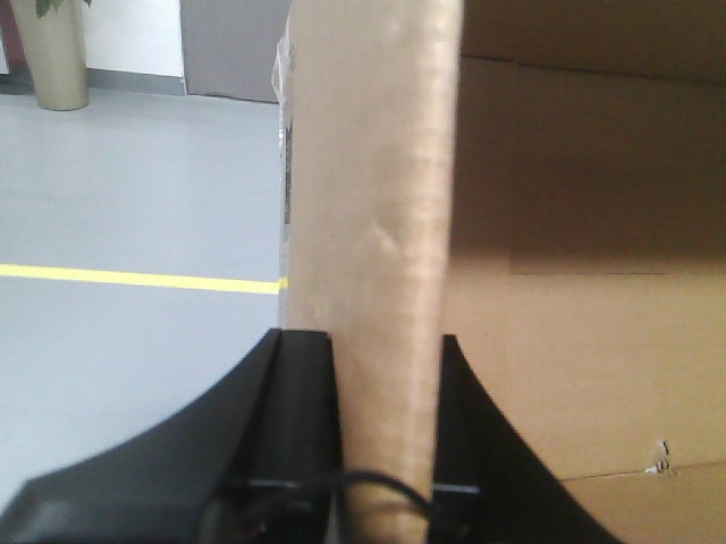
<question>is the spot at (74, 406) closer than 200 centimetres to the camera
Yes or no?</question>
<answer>Yes.</answer>
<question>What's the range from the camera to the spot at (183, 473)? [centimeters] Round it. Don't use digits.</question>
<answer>Seven centimetres.</answer>
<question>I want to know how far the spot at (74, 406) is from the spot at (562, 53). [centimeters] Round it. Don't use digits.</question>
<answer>One hundred twenty-one centimetres.</answer>
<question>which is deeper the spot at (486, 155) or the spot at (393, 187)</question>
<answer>The spot at (486, 155).</answer>
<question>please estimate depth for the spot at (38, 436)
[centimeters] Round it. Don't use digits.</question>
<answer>One hundred fourteen centimetres.</answer>
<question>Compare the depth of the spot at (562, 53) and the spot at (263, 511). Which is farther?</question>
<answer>The spot at (562, 53).</answer>
